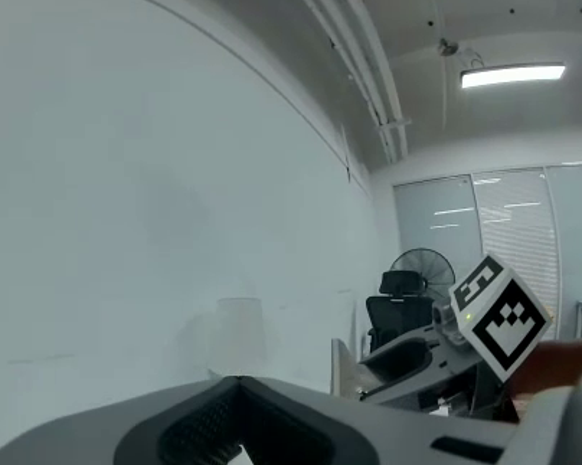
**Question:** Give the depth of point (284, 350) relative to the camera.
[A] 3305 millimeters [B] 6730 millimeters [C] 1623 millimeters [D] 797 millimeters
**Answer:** [D]

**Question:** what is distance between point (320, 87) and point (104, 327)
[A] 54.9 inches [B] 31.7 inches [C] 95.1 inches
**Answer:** [C]

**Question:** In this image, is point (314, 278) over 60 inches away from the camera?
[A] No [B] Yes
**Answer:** [A]

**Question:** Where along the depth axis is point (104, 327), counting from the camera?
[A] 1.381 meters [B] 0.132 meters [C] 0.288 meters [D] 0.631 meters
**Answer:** [C]

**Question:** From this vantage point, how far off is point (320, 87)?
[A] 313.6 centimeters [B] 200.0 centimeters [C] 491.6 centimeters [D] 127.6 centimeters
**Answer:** [B]

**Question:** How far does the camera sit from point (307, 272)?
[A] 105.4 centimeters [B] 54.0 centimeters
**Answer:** [A]

